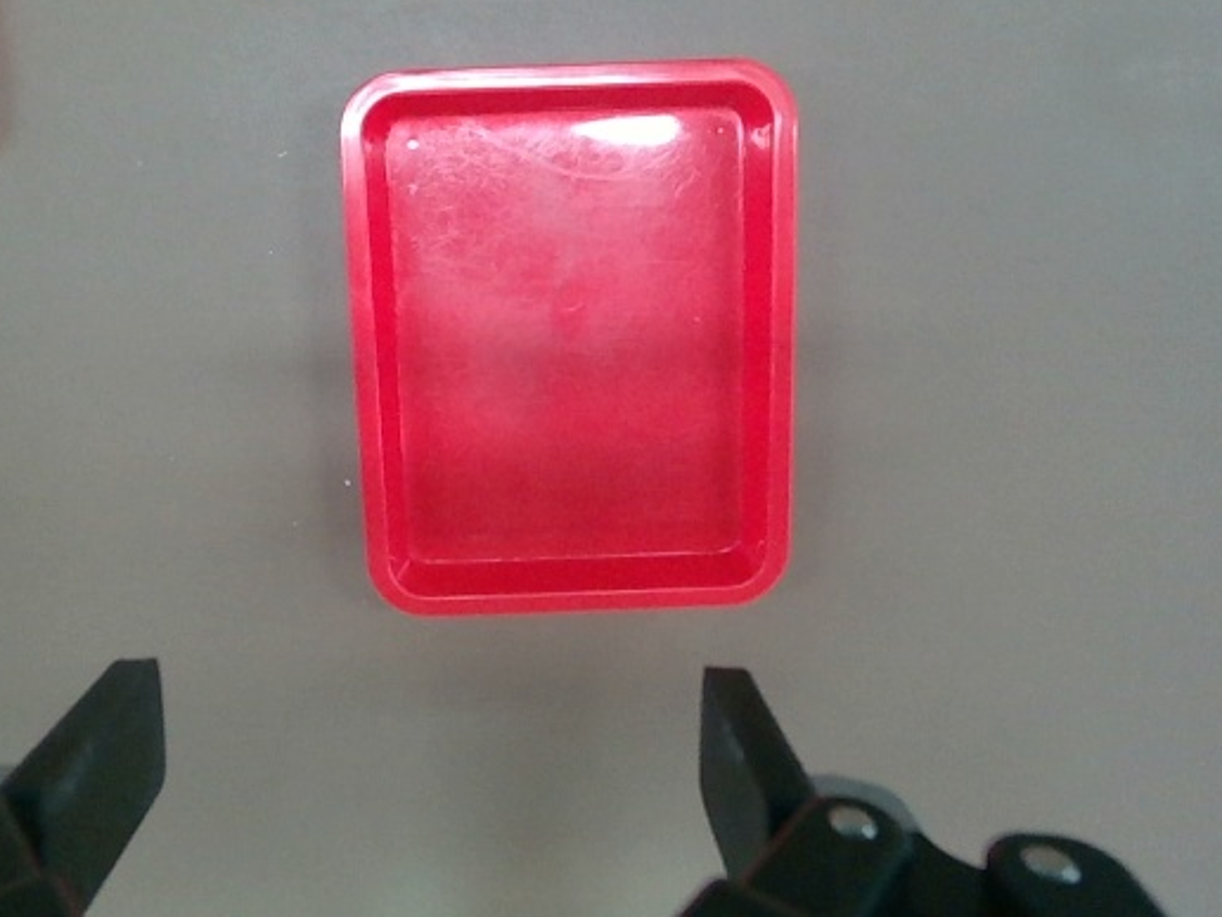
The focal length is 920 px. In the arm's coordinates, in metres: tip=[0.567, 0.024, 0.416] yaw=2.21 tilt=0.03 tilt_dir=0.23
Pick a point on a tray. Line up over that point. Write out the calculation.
Tray: pixel (571, 235)
Going straight down, the gripper lands at: (484, 352)
Gap right in the image ~ 0.055 m
Gap up in the image ~ 0.072 m
Image right, in the arm's axes = (cos(yaw), sin(yaw)) = (cos(2.21), sin(2.21)) = (-0.597, 0.803)
Image up, in the arm's axes = (-sin(yaw), cos(yaw)) = (-0.803, -0.597)
Move = gap right * image right + gap up * image up = 0.055 * (-0.597, 0.803) + 0.072 * (-0.803, -0.597) = (-0.091, 0.001) m
Target = tip + move = (0.567, 0.024) + (-0.091, 0.001) = (0.476, 0.025) m
Length of the move = sqrt((-0.091)**2 + 0.001**2) = 0.091 m
Lined up already (within 0.02 m)? 0.091 >= 0.02, so no
